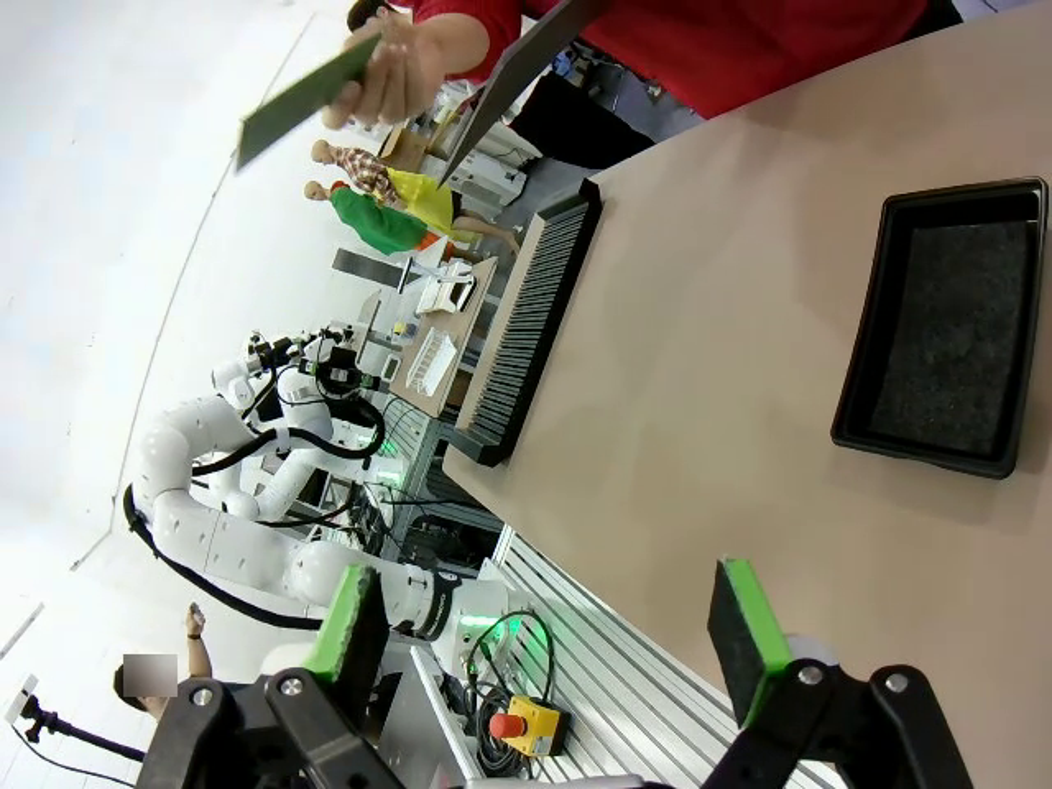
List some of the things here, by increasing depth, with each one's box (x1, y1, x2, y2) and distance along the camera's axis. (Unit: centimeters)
1. black plastic tray: [832, 178, 1049, 478], 31.0 cm
2. yellow emergency stop box: [503, 695, 570, 758], 75.7 cm
3. mannequin: [304, 181, 482, 263], 454.3 cm

